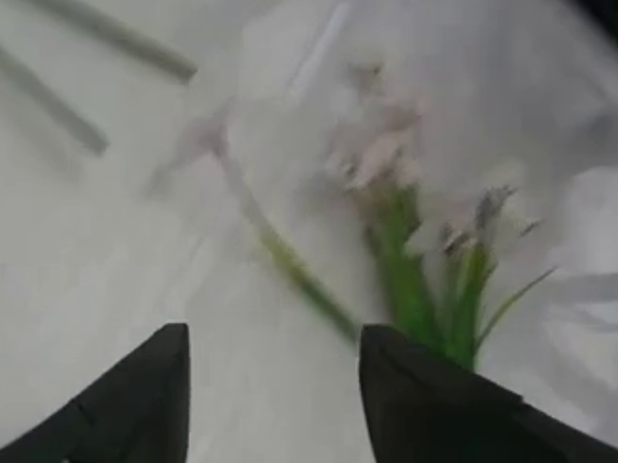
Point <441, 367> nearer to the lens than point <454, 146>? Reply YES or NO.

YES

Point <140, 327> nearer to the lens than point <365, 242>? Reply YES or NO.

YES

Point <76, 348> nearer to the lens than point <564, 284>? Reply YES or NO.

YES

